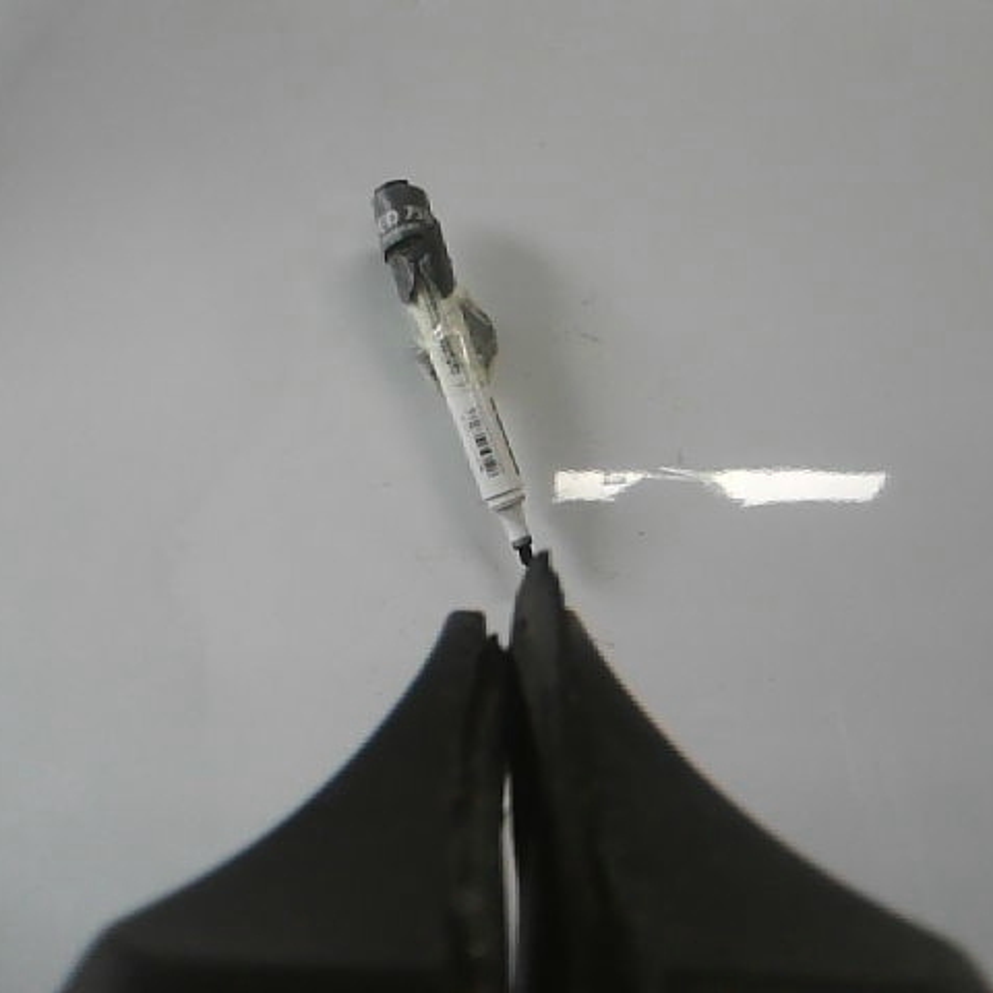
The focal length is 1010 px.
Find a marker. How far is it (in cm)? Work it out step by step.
Location: (454, 332)
Edges: (389, 182), (524, 500)
Size in the image = √((524 − 389)² + (500 − 182)²) = 345 px
Physical size ≈ 11.6 cm
Distance = focal length × physical size ÷ size in the image = 1010 × 11.6 ÷ 345 = 34.0 cm
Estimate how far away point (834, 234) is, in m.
0.371
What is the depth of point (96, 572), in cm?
35.3
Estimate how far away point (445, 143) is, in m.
0.376
